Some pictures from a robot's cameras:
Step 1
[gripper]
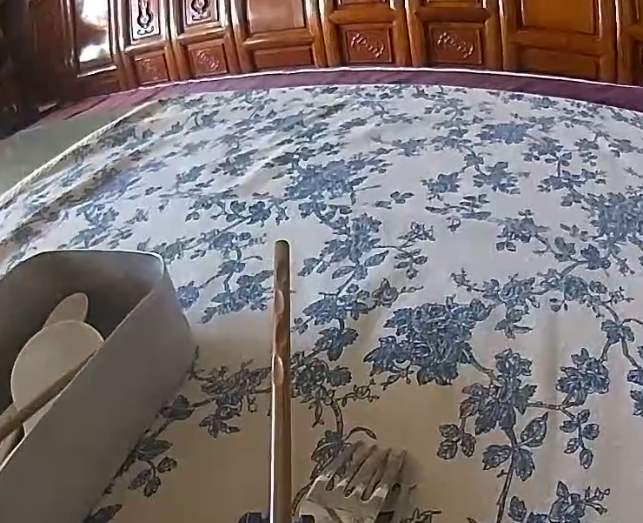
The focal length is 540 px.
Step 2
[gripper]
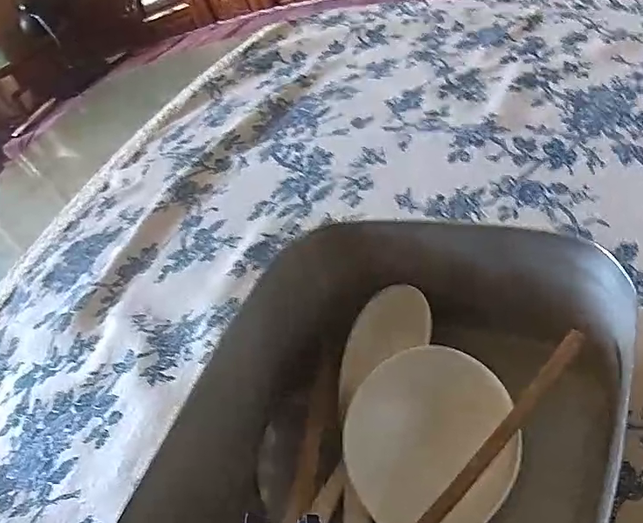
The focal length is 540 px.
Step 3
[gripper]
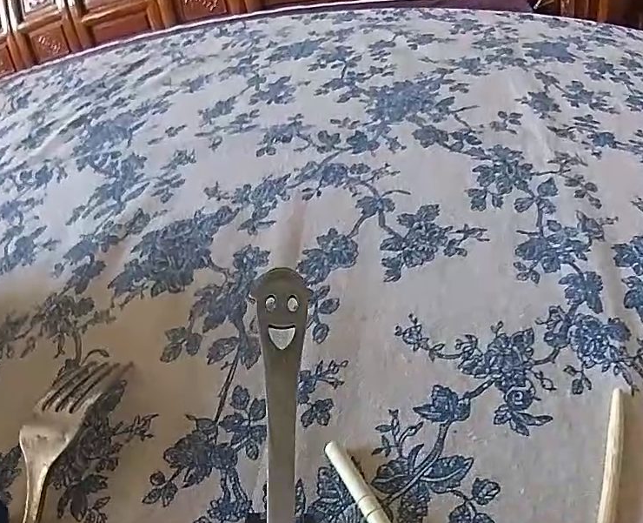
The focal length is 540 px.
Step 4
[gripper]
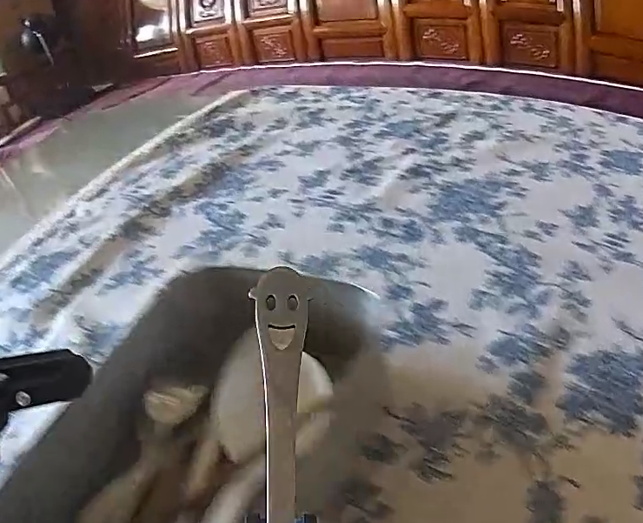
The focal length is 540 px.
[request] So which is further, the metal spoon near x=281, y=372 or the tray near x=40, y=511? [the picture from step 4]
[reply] the tray
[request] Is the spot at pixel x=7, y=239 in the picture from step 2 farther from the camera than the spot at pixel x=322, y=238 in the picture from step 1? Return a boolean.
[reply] true
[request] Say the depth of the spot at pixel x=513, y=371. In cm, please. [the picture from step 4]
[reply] around 26.5 centimetres
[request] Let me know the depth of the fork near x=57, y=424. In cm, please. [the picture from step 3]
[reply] around 17.0 centimetres
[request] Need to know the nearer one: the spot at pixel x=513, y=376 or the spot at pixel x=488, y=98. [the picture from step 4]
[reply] the spot at pixel x=513, y=376
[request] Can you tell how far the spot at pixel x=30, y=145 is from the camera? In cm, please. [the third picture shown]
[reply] around 43.4 centimetres
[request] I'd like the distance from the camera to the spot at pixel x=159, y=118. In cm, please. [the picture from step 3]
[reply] around 40.2 centimetres
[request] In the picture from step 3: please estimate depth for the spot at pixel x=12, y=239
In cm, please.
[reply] around 30.4 centimetres
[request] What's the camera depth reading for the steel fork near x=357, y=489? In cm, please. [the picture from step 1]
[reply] around 18.8 centimetres
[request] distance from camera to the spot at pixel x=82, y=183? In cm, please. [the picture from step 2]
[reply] around 50.1 centimetres
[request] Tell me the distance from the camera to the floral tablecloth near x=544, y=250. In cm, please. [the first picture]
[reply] around 31.0 centimetres
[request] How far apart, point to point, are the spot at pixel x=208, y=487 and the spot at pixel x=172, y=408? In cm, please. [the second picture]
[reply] around 7.7 centimetres
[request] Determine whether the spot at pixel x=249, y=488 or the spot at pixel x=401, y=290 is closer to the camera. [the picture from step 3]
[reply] the spot at pixel x=249, y=488
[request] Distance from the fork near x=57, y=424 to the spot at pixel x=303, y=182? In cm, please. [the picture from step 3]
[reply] around 17.4 centimetres
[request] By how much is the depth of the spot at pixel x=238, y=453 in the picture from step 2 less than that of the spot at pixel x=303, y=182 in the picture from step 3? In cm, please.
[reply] 11.5 centimetres
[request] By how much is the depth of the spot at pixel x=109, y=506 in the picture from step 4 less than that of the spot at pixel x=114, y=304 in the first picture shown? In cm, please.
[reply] 6.4 centimetres
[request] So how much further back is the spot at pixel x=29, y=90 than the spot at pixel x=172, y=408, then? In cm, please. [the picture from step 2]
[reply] around 128.8 centimetres
